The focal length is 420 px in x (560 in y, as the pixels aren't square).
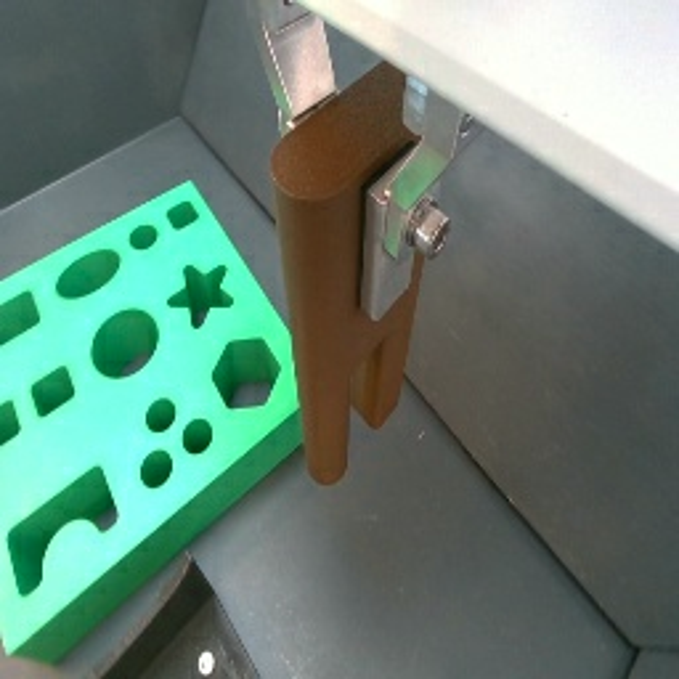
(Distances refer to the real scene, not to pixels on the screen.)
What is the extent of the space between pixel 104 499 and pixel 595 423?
0.37m

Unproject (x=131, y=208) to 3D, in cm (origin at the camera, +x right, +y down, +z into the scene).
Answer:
(-23.2, -11.4, 47.6)

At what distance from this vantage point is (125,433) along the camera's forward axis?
299mm

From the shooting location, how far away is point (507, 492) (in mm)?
332

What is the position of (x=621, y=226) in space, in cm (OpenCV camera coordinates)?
(20.5, -6.0, 28.9)

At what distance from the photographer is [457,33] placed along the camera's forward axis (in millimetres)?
73

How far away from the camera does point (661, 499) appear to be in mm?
279

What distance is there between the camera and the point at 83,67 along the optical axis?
1.528ft

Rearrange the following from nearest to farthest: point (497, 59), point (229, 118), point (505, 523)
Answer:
point (497, 59) → point (505, 523) → point (229, 118)

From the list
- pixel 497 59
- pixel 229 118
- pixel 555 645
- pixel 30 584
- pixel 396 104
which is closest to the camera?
pixel 497 59

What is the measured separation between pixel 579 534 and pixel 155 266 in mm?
384

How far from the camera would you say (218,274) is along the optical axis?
0.38 metres

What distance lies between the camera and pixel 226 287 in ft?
1.19

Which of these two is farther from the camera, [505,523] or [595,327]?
[505,523]

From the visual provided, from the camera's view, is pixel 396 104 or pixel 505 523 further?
pixel 505 523

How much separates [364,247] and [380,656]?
0.25 metres

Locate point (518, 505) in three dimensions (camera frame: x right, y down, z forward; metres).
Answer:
(0.149, 0.099, 0.328)

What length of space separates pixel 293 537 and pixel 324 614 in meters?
0.05

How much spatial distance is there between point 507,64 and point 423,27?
0.02m

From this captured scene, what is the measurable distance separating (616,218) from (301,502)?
0.928 ft

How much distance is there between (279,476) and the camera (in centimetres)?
34.2

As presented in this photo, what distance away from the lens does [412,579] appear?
0.31 m

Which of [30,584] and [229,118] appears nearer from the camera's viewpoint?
[30,584]
